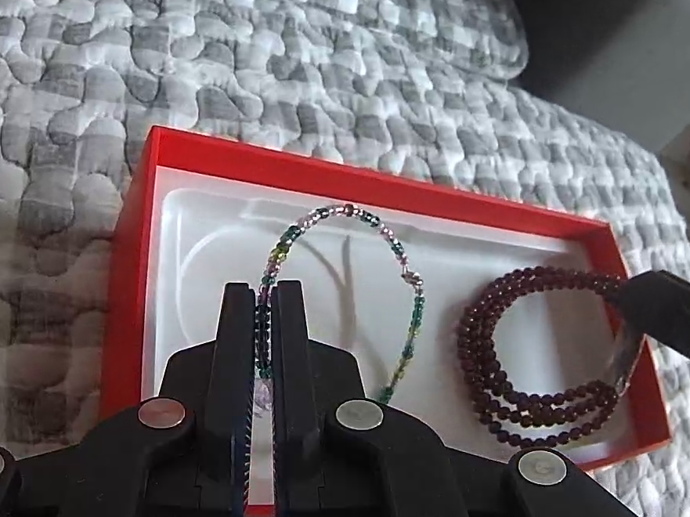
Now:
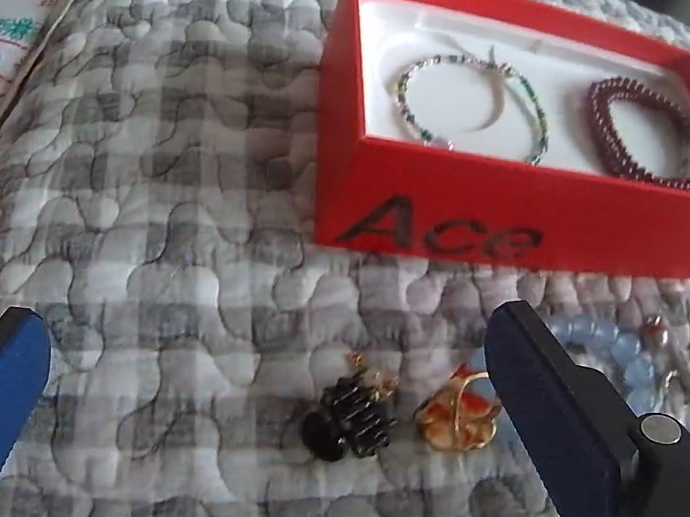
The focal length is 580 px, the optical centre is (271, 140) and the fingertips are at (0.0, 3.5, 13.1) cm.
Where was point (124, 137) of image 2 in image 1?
out of view
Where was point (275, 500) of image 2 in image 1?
out of view
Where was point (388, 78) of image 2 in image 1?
[193, 299]
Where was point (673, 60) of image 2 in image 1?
[579, 233]
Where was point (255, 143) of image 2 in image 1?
[19, 369]
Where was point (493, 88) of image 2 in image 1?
[341, 301]
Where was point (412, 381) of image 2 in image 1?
out of view
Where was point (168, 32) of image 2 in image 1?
out of view
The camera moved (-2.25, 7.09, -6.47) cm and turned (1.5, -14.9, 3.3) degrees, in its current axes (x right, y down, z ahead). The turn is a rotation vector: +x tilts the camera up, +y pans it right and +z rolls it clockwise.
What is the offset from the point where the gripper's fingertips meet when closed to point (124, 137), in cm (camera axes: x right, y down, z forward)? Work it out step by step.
Same point in image 1: out of view, so can't triangulate
Depth ≈ 21.5 cm
Right of the camera ≈ -5.6 cm
Down from the camera ≈ -0.1 cm
Offset = (right, down, depth) − fingertips = (-5.6, -0.1, 21.5) − (0.0, 3.5, 13.1) = (-5.6, -3.6, 8.4) cm
Between the fingers? no
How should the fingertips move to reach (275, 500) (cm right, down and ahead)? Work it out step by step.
Same point in image 1: out of view, so can't triangulate
Depth ≈ 13.7 cm
Right of the camera ≈ 0.1 cm
Down from the camera ≈ 9.9 cm
Offset = (right, down, depth) − fingertips = (0.1, 9.9, 13.7) − (0.0, 3.5, 13.1) = (0.1, 6.4, 0.6) cm
Between the fingers? no
